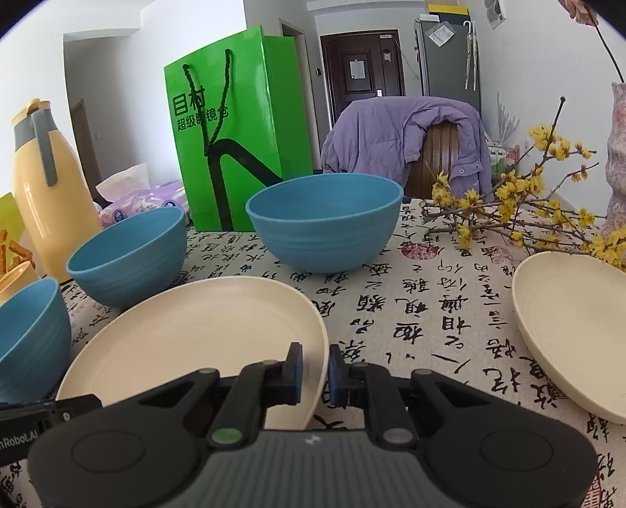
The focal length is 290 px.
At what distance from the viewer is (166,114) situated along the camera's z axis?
8.032 feet

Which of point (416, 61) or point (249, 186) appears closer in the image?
point (249, 186)

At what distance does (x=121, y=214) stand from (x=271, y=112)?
37.8 cm

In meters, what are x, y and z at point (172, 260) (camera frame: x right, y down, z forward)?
(-0.137, -0.021, 0.259)

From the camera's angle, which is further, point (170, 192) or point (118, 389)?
point (170, 192)

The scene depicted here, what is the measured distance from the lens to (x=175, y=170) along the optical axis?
2841mm

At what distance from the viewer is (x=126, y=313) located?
0.638 ft

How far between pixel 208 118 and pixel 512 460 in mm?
415

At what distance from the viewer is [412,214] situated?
380 mm

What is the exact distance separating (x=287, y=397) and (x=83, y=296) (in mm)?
381

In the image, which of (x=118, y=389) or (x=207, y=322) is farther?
(x=207, y=322)

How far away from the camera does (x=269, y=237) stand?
9.41 inches

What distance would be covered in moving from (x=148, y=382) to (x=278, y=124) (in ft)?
0.99

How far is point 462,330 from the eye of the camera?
7.66 inches

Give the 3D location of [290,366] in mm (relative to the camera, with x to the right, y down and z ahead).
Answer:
(-8, 30, 102)

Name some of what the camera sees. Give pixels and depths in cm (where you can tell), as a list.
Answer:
- purple jacket (411,137): 81.1 cm
- vase (618,156)

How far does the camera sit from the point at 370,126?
847mm

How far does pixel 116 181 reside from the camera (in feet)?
1.49
